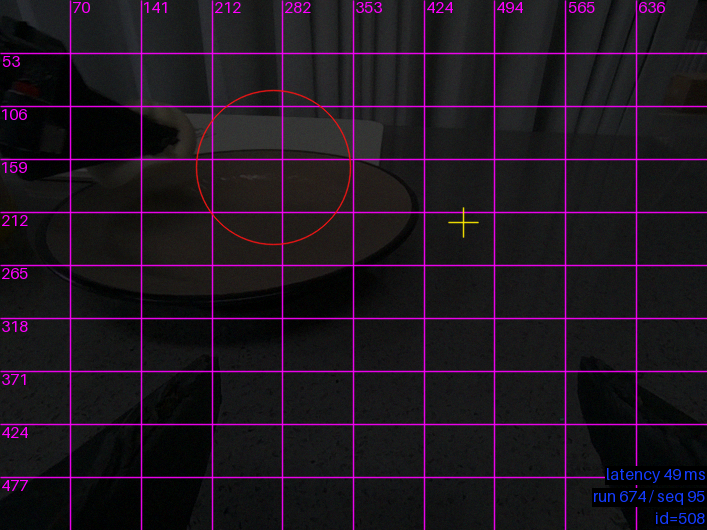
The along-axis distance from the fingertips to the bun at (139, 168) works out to 0.203 meters.
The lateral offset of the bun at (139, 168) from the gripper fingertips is 0.148 meters to the left.
